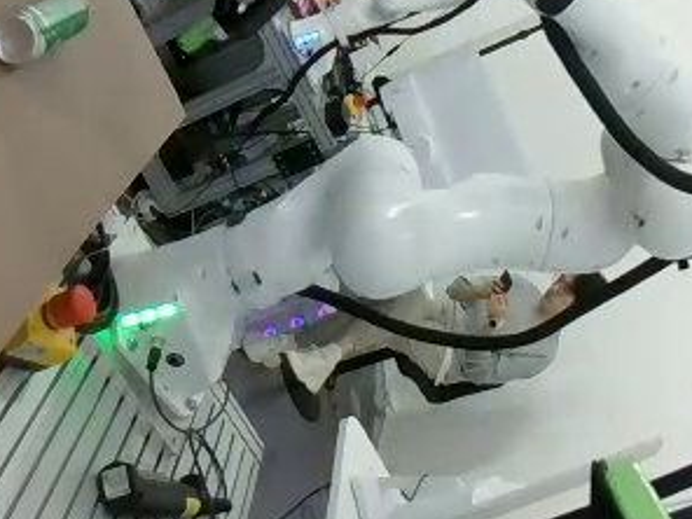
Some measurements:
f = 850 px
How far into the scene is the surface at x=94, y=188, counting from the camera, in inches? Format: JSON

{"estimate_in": 31.5}

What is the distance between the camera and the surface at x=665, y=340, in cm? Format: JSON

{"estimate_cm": 348.5}

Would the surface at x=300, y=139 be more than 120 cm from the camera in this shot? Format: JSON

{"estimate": true}

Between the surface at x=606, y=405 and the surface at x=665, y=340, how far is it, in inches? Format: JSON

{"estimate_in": 16.5}

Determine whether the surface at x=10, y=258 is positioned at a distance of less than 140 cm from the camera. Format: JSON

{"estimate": true}

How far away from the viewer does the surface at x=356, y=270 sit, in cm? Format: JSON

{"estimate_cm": 90.2}

